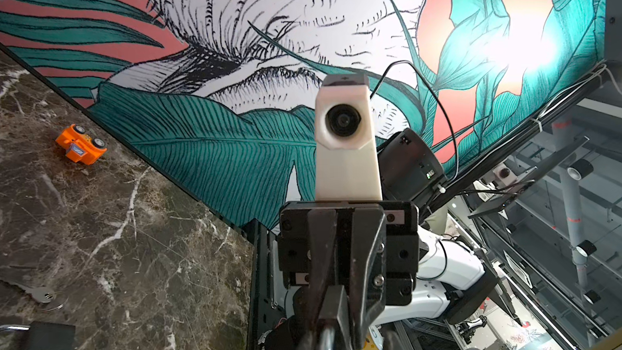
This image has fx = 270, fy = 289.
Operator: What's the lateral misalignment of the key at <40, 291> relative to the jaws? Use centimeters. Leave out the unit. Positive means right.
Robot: -26.8
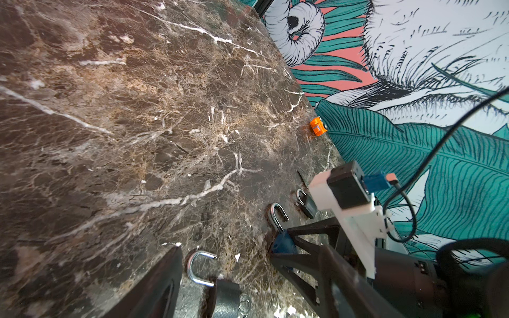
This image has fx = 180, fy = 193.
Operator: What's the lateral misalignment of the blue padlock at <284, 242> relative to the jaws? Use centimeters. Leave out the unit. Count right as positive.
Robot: 4.9
